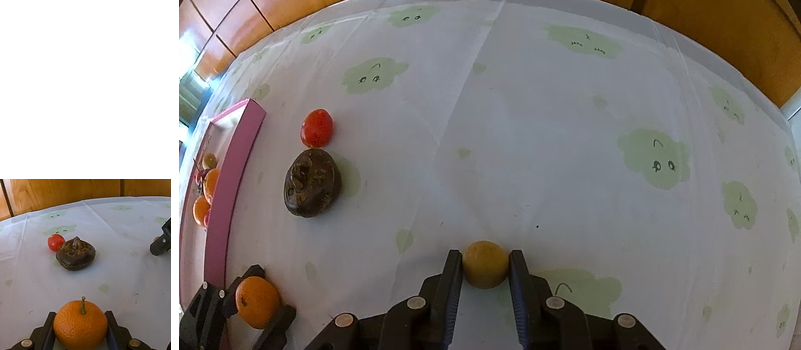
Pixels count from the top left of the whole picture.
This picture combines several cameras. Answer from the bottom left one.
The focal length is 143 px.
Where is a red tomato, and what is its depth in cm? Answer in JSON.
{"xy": [56, 243], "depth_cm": 19.9}
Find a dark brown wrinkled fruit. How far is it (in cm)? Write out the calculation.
Location: (76, 256)
Edges: (61, 266), (89, 244)
Span in the image = √((89 − 61)² + (266 − 244)²) = 36 px
Real span ≈ 4.5 cm
Depth = focal length × real span ÷ span in the image = 143 × 4.5 ÷ 36 = 17.9 cm
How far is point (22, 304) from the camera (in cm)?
14.3
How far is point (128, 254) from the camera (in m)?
0.19
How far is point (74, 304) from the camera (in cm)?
10.2
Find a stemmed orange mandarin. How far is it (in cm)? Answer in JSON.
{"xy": [80, 326], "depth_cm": 8.7}
